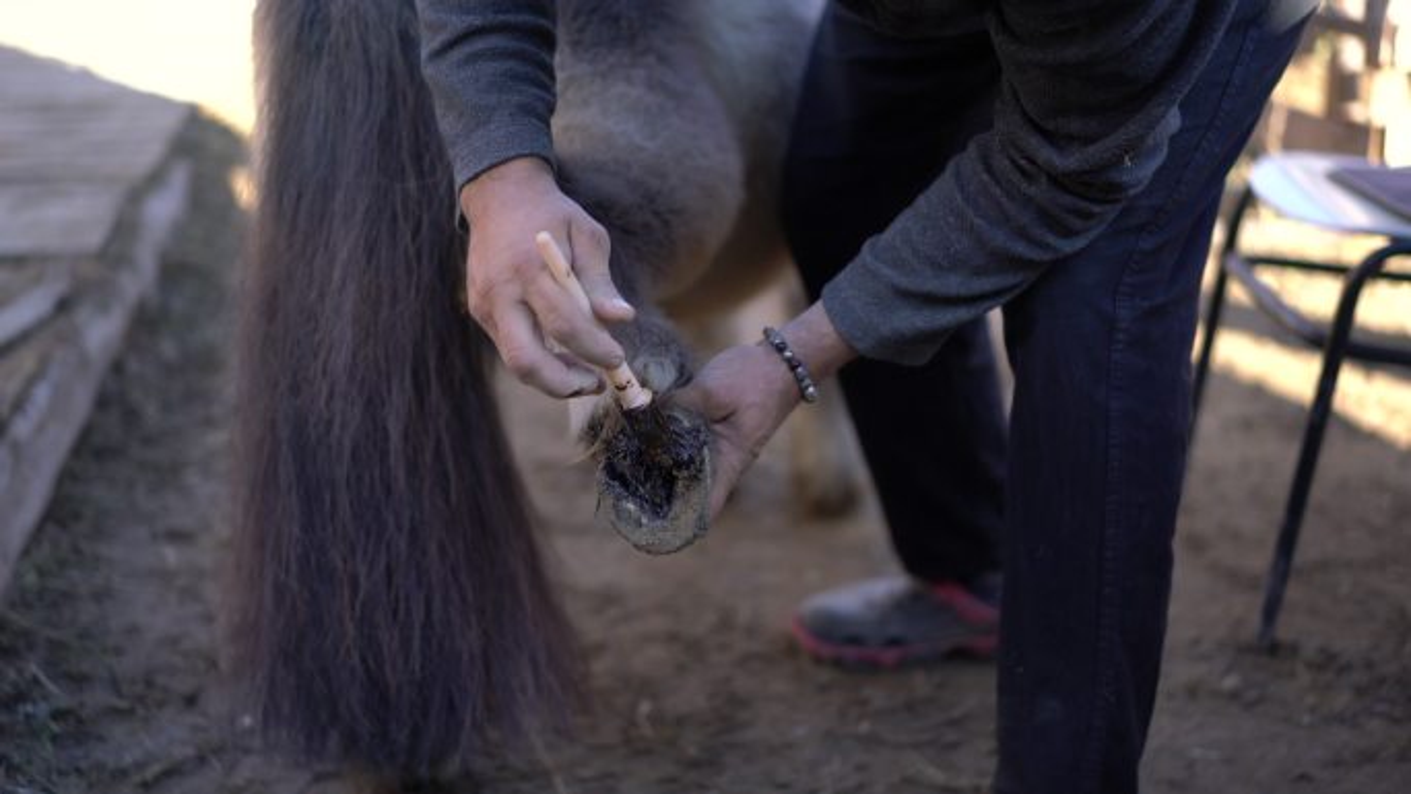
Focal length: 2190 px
Q: farther from camera: the wooden handle tool at [576, 289] or the metal chair leg at [1218, 304]?
A: The metal chair leg
Q: Find the real distance, not the image one, between the metal chair leg at [1218, 304] and the wooden handle tool at [576, 289].
A: 111 cm
Q: Tell me the distance from the viewpoint to pixel [141, 551].
A: 252 cm
Q: Find the depth of the sneaker at [898, 623].
A: 240 cm
Q: Tell me how far into the scene pixel [636, 654] sits, measured from the camera.
A: 241 cm
